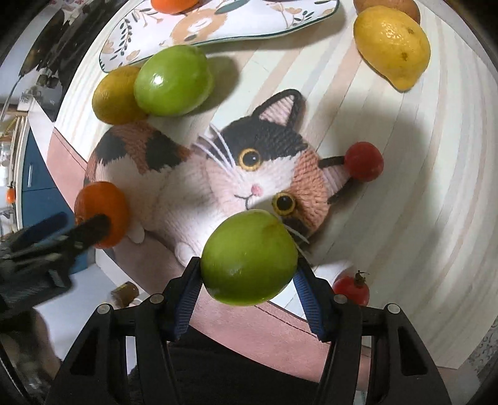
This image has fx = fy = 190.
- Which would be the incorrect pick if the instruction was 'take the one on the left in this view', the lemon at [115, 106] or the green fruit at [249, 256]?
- the green fruit
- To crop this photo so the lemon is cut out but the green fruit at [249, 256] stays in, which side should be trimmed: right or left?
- left
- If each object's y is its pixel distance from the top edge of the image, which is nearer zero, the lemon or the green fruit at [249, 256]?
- the lemon
